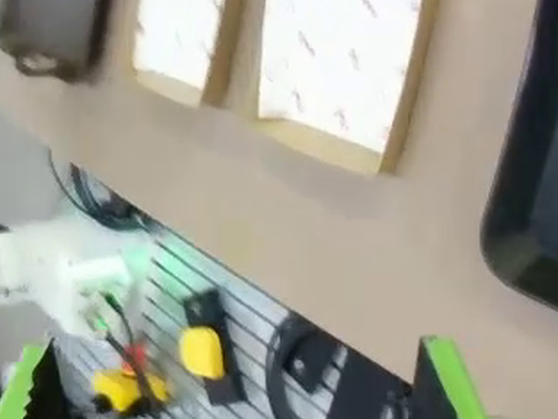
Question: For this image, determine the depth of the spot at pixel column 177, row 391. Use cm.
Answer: 86.6 cm

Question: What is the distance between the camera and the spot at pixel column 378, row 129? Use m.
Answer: 0.442 m

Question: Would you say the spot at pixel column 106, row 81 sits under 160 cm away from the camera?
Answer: Yes

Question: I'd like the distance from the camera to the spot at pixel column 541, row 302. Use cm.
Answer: 34.3 cm

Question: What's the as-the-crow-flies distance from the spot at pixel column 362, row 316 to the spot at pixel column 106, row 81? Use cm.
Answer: 39.2 cm

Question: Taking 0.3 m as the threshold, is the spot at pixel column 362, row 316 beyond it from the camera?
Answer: Yes

